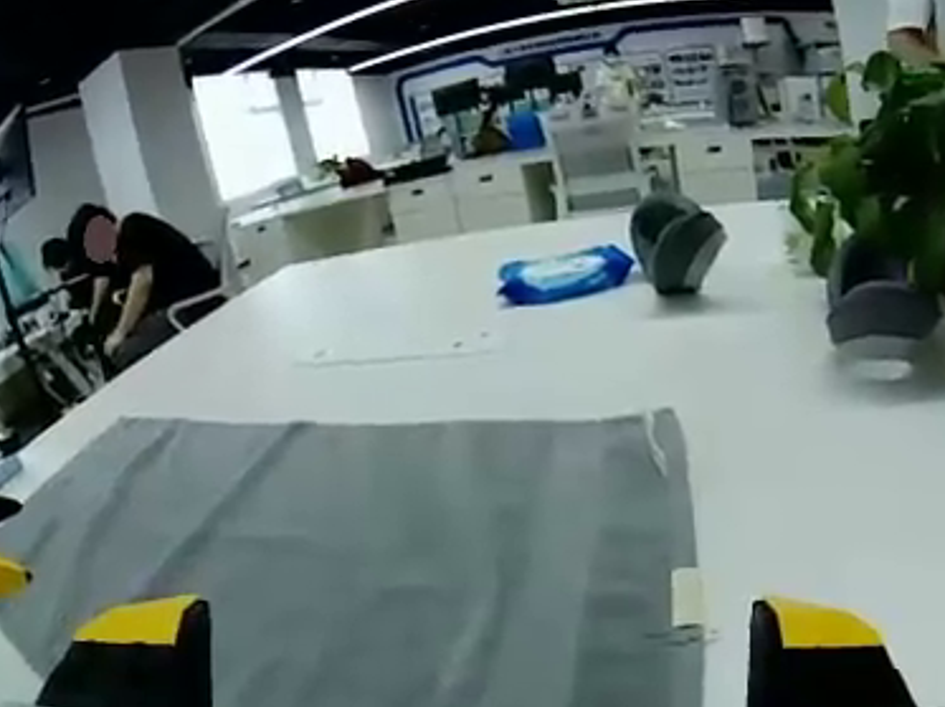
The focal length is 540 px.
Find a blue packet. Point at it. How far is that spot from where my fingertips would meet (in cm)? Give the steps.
Where the fingertips would meet: at (508, 588), depth ≈ 12.8 cm
Blue packet: at (533, 282), depth ≈ 67.2 cm
Forward = object depth − fingertip depth = 67.2 − 12.8 = 54.4 cm
Right of the fingertips ≈ 7.7 cm
Down from the fingertips ≈ -16.5 cm
Straight-line distance = √(forward² + right² + down²) = √(54.4² + 7.7² + (-16.5)²) = 57.4 cm
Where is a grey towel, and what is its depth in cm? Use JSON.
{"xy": [454, 675], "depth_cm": 23.4}
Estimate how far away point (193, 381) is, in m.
0.717
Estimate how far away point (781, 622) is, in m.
0.080
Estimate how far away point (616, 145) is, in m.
2.455
